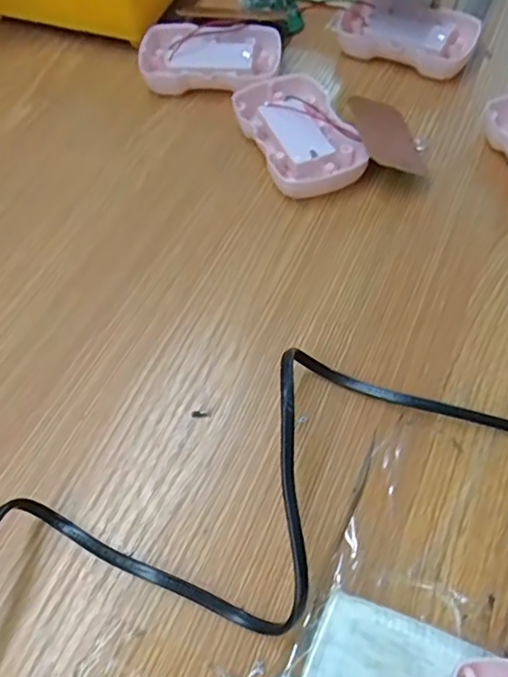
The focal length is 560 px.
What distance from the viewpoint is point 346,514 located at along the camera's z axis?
22.5 cm

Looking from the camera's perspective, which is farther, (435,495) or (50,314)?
(50,314)

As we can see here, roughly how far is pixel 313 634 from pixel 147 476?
0.090 metres

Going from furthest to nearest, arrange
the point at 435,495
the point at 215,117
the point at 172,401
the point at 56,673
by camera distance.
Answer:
the point at 215,117 > the point at 172,401 > the point at 435,495 > the point at 56,673

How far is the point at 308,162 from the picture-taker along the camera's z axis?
0.315m

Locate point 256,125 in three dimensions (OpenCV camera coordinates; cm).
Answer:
(0.1, -12.3, 33.1)

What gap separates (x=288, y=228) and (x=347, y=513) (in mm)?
156

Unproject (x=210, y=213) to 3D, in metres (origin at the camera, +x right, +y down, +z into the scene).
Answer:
(-0.024, -0.069, 0.315)

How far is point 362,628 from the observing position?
0.196 metres

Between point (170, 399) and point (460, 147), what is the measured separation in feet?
0.765

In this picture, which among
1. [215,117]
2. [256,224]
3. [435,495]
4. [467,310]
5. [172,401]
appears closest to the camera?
[435,495]

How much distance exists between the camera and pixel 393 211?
31.2cm

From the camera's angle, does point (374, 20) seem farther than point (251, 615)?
Yes

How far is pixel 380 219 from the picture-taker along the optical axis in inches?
12.13

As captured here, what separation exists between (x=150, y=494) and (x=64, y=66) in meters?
0.305

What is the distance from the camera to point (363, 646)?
0.631 feet

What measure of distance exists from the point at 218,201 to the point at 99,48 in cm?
16.6

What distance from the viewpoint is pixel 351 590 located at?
20.4 cm

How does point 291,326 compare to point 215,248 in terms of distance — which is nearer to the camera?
point 291,326

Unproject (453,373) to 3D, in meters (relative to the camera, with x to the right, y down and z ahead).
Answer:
(0.093, 0.016, 0.257)

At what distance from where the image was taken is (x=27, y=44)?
1.319 feet

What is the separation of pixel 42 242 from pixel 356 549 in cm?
22.3

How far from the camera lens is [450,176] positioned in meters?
0.326
